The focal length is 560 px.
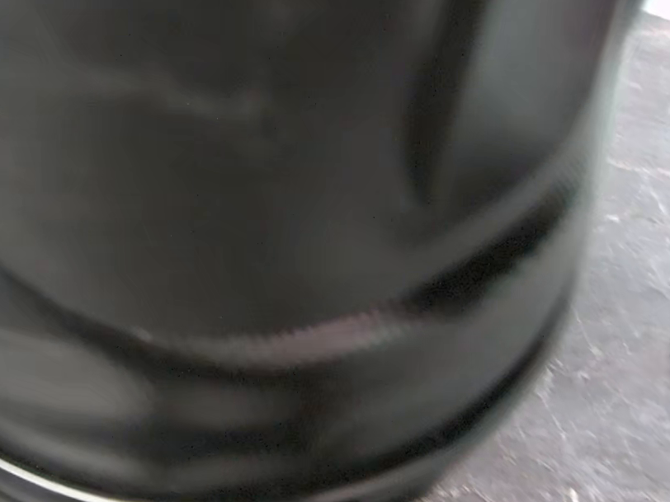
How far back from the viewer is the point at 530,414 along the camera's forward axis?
8.30 inches

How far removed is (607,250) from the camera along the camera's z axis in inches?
10.76

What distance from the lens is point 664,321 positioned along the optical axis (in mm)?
250

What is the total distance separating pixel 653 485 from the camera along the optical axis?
0.199m

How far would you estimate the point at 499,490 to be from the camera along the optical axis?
0.189 meters
